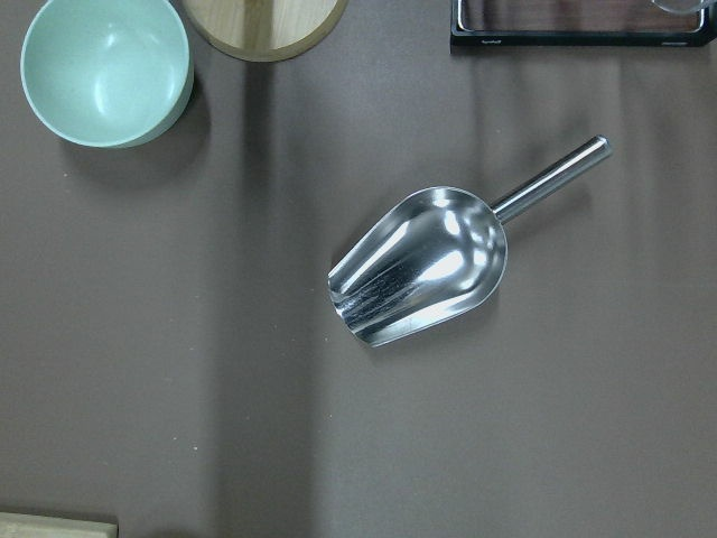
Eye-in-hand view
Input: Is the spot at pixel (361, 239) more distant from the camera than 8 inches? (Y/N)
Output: Y
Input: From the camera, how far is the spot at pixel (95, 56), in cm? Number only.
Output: 43.7
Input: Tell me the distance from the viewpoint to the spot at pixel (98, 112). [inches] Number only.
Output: 17.2
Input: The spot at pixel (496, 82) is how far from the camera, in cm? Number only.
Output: 43.5
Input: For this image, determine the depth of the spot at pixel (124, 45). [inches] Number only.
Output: 17.4
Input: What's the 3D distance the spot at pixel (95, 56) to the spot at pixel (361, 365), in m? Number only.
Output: 0.344
